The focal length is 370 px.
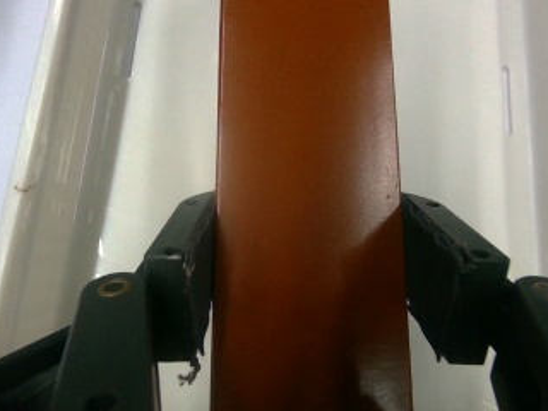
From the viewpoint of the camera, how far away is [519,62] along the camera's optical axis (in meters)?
0.180

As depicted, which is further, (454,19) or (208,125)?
(454,19)

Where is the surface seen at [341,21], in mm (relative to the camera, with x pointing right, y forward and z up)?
(17, 91, 45)

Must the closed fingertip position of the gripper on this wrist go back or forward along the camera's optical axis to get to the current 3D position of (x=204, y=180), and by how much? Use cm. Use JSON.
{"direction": "forward", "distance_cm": 3.6}

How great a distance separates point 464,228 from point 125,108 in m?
0.128

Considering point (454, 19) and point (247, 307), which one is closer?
point (247, 307)

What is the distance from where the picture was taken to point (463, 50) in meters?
0.179

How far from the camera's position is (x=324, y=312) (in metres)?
0.078

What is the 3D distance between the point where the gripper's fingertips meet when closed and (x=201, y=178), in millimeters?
54

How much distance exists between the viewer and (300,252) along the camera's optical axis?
80mm

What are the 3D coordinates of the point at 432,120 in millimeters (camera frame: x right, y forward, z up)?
(72, 170, 39)

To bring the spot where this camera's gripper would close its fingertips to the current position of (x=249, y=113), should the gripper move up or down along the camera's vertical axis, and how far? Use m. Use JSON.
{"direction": "up", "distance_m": 0.027}

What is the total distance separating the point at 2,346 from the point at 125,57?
4.36 inches

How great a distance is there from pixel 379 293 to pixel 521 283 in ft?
0.085

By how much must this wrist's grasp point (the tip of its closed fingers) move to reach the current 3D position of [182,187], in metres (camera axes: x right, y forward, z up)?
(-0.044, 0.034, 0.013)

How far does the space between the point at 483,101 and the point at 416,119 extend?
0.036 metres

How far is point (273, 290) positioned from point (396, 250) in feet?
0.094

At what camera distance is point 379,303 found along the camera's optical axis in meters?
0.080

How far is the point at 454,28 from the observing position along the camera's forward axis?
7.12 inches

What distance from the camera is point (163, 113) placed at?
0.150m

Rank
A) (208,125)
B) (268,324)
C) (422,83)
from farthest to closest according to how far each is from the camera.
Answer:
(422,83) → (208,125) → (268,324)

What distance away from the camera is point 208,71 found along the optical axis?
0.156 m

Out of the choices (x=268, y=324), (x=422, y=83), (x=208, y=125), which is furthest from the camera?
(x=422, y=83)

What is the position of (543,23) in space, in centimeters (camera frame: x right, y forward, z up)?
(12.6, 17.4, 8.5)

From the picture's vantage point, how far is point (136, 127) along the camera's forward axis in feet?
0.481

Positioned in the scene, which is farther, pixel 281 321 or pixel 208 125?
pixel 208 125

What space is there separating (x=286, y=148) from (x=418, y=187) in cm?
10.0
